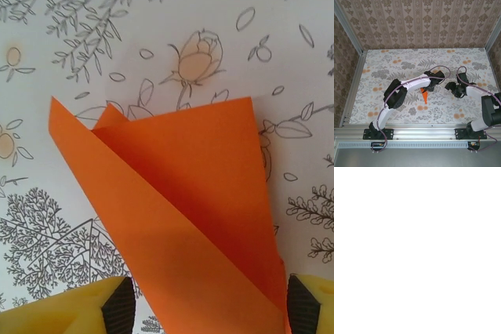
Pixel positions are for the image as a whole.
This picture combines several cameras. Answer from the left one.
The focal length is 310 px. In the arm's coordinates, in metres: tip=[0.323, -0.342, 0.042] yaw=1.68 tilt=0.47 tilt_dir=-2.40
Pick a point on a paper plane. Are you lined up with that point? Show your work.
Paper plane: at (187, 201)
Where the gripper would land: (215, 280)
Gap right in the picture ≈ -0.013 m
Gap up in the picture ≈ 0.025 m
Picture right, in the arm's axes = (cos(yaw), sin(yaw)) = (cos(1.68), sin(1.68)) = (-0.109, 0.994)
Picture up, in the arm's axes = (-sin(yaw), cos(yaw)) = (-0.994, -0.109)
Move = gap right × picture right + gap up × picture up = -0.013 × (-0.109, 0.994) + 0.025 × (-0.994, -0.109) = (-0.023, -0.016) m
Goal = tip + move = (0.323, -0.342) + (-0.023, -0.016) = (0.300, -0.358) m
Distance to move = √((-0.023)² + (-0.016)²) = 0.028 m
Lined up (within 0.02 m)? 0.028 ≥ 0.02, so no
